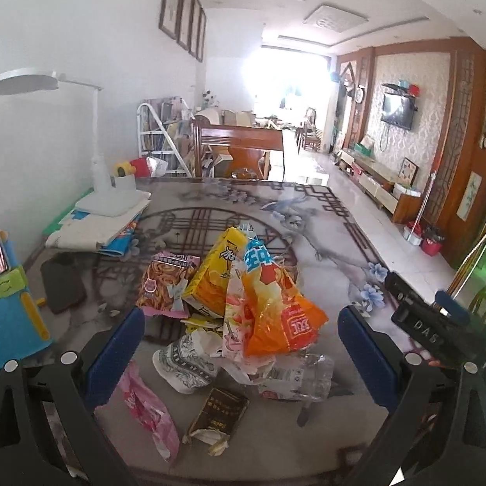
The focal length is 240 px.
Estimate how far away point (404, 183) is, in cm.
244.8
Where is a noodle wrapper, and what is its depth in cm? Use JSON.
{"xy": [167, 283], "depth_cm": 34.7}
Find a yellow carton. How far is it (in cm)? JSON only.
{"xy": [214, 275], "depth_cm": 32.1}
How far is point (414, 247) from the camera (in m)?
1.941
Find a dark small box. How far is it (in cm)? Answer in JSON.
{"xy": [220, 412], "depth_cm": 22.8}
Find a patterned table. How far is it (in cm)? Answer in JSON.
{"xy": [320, 221], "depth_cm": 65.1}
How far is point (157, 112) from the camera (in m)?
1.148
